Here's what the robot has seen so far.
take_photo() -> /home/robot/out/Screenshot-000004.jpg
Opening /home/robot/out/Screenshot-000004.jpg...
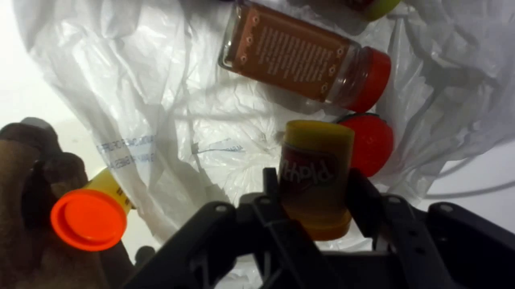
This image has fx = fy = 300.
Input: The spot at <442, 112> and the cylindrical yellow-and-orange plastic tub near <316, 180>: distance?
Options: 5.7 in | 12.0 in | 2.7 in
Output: 5.7 in
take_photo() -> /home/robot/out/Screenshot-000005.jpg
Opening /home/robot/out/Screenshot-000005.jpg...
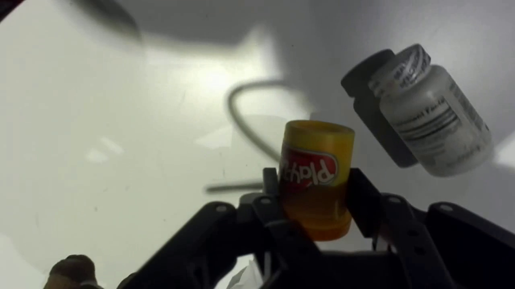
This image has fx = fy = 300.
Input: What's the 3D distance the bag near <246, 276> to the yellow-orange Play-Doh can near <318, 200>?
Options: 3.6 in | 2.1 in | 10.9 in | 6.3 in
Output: 6.3 in
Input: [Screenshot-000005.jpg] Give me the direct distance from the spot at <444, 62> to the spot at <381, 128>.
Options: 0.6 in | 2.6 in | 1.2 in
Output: 2.6 in
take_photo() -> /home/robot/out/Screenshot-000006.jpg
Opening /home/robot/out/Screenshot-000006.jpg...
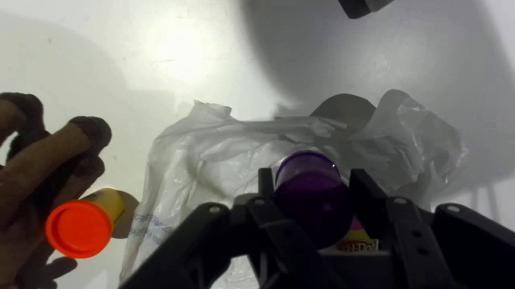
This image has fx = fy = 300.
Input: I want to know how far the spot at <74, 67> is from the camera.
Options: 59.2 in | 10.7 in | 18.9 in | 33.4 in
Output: 10.7 in
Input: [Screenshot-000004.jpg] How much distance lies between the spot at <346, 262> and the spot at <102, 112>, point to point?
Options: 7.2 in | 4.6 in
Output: 7.2 in
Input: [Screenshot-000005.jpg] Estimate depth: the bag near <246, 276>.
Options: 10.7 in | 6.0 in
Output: 10.7 in
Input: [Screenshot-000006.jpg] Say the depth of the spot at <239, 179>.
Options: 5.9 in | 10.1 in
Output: 10.1 in
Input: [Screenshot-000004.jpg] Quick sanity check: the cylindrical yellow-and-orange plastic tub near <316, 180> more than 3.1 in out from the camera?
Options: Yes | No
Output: Yes
